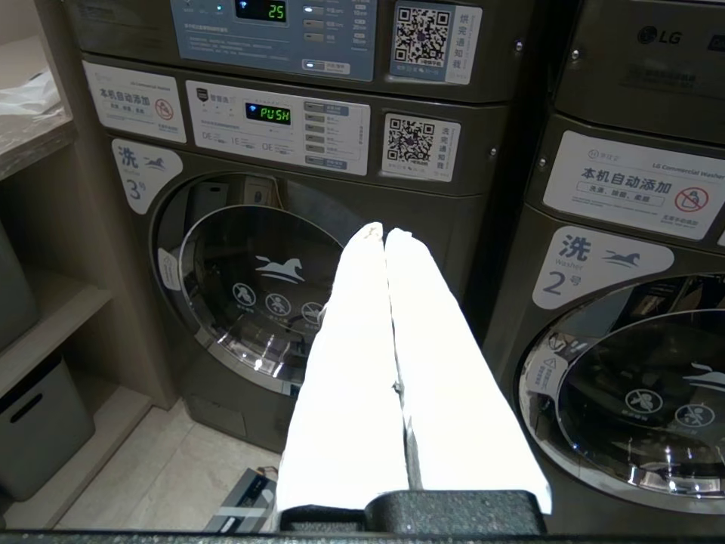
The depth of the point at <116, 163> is 86 centimeters.
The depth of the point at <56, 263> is 112 centimeters.
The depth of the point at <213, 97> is 71 centimeters.
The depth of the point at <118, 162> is 85 centimeters.
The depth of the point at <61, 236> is 105 centimeters.
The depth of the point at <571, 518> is 107 centimeters.
